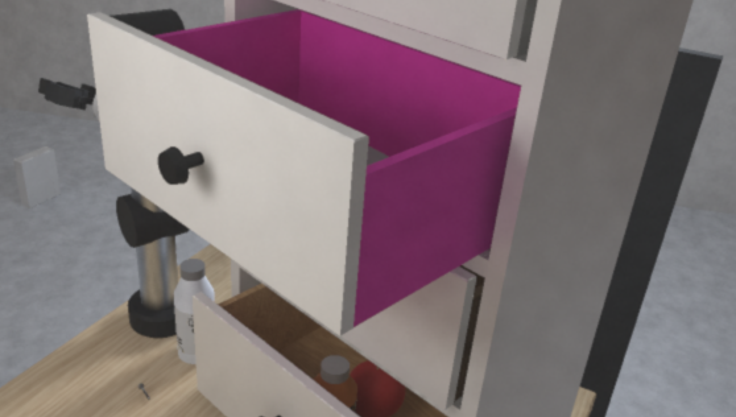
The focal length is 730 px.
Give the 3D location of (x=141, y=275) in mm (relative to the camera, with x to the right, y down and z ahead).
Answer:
(-292, 86, 934)

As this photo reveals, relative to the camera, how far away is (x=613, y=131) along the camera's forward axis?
0.604 meters

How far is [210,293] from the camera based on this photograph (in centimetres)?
89.2

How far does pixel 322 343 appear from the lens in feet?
3.112

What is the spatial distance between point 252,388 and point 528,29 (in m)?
0.467

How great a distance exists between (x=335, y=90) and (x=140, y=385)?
436 mm

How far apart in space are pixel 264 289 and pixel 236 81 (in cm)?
42.9

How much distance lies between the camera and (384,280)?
0.490m

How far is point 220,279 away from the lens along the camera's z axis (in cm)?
108.8

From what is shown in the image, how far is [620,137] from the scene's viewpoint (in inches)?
24.41

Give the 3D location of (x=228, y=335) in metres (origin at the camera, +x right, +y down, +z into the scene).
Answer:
(-0.146, 0.134, 0.761)

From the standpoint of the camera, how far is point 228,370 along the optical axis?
78.6cm

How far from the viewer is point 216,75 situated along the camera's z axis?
1.577ft

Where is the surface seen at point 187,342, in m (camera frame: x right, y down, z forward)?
(-0.226, 0.168, 0.907)

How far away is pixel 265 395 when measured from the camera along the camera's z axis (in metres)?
0.745
